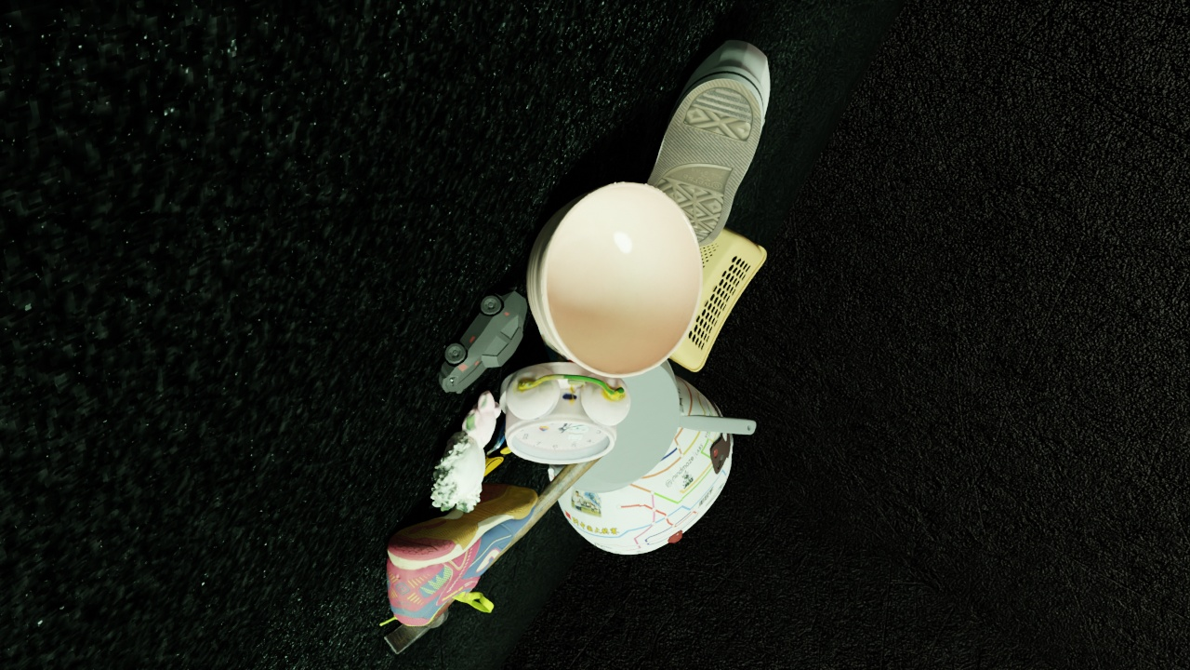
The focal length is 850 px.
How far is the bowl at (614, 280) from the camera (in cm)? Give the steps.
Opposite edges: (615, 182), (615, 379)
Physical size ≈ 15.6 cm
Size in the image = 379 − 182 = 197 px
Depth = focal length × physical size / size in the image = 850 × 15.6 / 197 = 67.3 cm
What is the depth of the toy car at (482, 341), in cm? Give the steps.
Opposite edges: (521, 295), (448, 393)
Physical size ≈ 9.1 cm
Size in the image = √((521 − 448)² + (393 − 295)²) = 122 px
Depth = focal length × physical size / size in the image = 850 × 9.1 / 122 = 63.4 cm
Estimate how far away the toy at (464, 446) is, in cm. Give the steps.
Opposite edges: (486, 391), (458, 510)
Physical size ≈ 10.8 cm
Size in the image = √((486 − 458)² + (510 − 391)²) = 122 px
Depth = focal length × physical size / size in the image = 850 × 10.8 / 122 = 75.2 cm
